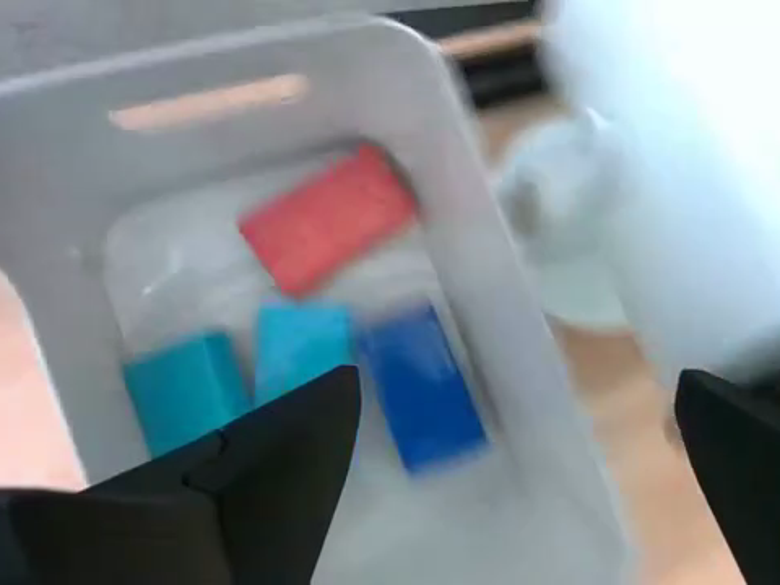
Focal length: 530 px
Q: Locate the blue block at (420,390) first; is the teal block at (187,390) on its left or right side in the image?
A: left
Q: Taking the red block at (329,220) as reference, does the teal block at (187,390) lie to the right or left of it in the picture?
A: left
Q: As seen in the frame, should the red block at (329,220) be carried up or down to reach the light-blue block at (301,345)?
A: down
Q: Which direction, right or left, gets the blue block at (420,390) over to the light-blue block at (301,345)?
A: left
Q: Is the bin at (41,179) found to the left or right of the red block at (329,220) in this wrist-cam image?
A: left
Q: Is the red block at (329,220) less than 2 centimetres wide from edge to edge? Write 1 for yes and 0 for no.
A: 0
